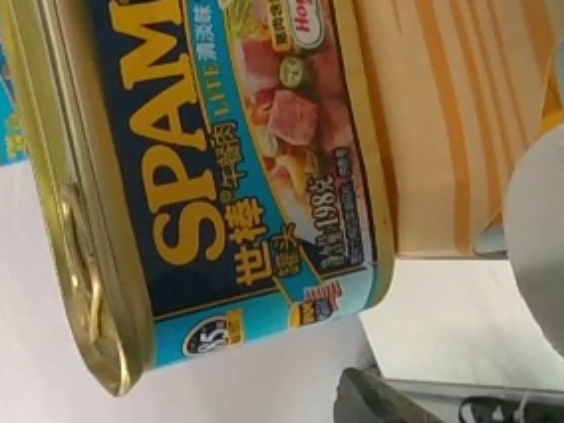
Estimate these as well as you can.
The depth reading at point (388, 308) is 31 in.
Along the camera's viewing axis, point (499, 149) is 5 in out.
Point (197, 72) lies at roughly 5 in from the camera.
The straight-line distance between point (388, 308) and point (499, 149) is 27 in.
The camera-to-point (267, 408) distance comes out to 34 in.
